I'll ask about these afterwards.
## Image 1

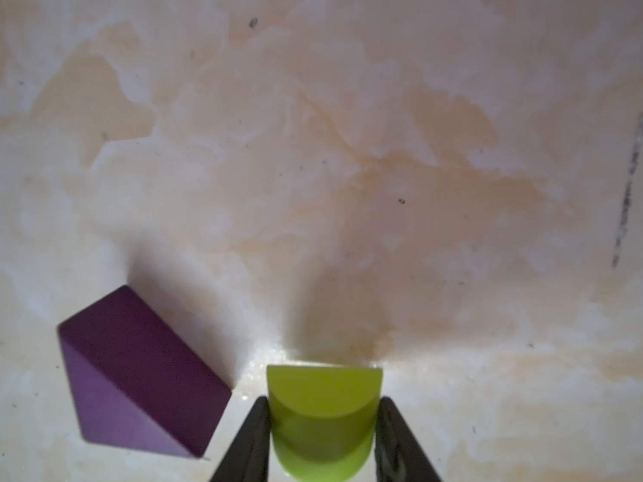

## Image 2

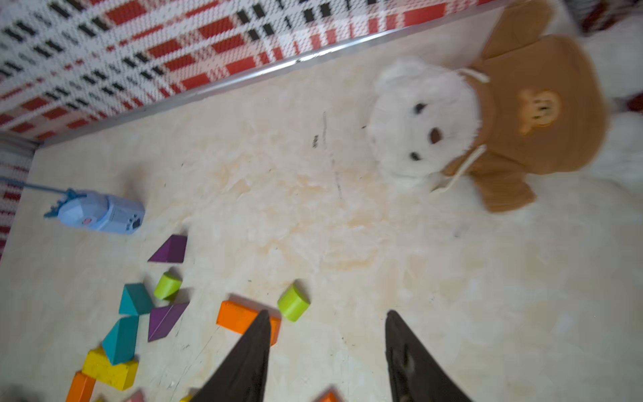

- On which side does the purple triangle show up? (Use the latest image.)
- Left.
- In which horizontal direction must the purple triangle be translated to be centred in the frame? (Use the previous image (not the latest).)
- Right.
